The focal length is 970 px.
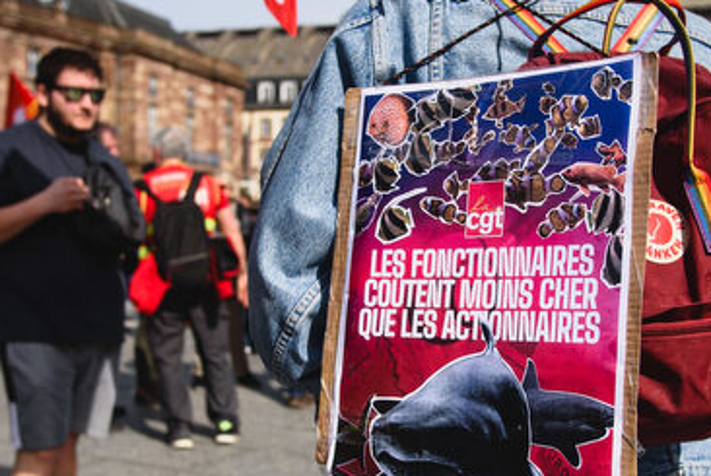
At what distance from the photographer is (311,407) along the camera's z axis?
24.5 feet

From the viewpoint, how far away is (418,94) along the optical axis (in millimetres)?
1311

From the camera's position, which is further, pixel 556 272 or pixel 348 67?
pixel 348 67

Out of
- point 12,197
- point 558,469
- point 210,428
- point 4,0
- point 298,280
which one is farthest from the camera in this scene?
point 4,0

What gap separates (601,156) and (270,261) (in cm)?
48

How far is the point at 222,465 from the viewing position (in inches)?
214

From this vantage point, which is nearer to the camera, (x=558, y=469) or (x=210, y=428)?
(x=558, y=469)

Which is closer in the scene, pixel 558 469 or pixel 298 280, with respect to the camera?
pixel 558 469

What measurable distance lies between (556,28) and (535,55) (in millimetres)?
47

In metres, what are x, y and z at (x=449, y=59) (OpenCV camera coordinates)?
(0.13, -0.25, 1.38)

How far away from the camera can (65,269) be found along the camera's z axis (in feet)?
10.9

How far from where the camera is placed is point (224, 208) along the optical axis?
6392 mm

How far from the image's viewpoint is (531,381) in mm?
1160

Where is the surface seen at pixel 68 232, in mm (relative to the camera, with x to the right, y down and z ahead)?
(-971, -18, 3346)

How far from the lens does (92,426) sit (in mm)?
3414

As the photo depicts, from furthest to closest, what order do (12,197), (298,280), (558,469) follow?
(12,197)
(298,280)
(558,469)

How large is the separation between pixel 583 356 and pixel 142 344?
6120 millimetres

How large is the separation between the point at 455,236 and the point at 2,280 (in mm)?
2399

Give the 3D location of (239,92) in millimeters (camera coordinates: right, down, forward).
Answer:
(-8207, -10367, 70130)

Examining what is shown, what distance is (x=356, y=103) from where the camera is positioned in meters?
1.34

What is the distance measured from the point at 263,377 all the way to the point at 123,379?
1.22 metres

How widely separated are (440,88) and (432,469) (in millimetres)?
500

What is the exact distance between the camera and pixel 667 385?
3.80 feet
